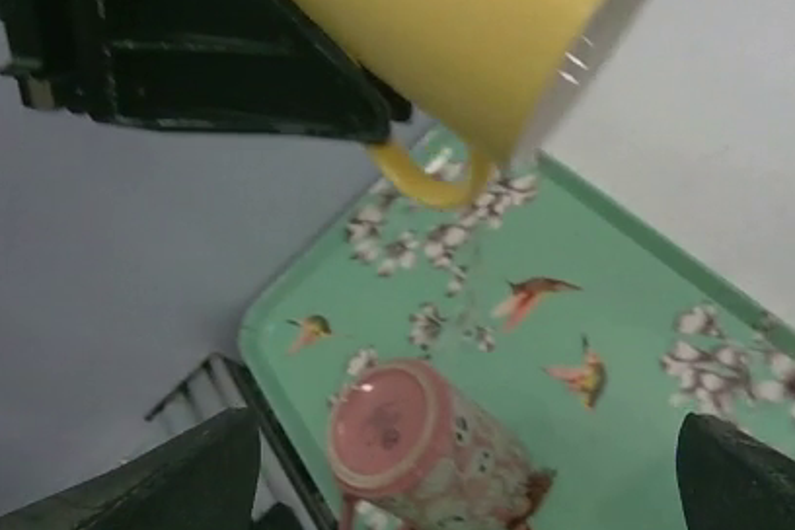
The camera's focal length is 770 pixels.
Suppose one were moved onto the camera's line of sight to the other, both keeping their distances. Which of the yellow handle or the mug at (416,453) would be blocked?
the mug
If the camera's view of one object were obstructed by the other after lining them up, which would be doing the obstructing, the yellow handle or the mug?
the yellow handle
